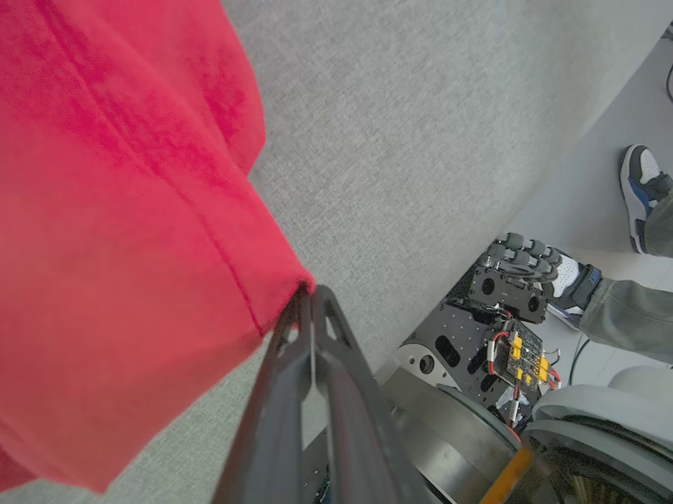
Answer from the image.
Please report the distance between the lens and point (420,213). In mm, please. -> 214 mm
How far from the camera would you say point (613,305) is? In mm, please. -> 711 mm
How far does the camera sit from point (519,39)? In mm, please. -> 229 mm
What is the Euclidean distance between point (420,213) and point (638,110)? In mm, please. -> 1079 mm
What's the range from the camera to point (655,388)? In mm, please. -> 267 mm
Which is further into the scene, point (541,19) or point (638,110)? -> point (638,110)
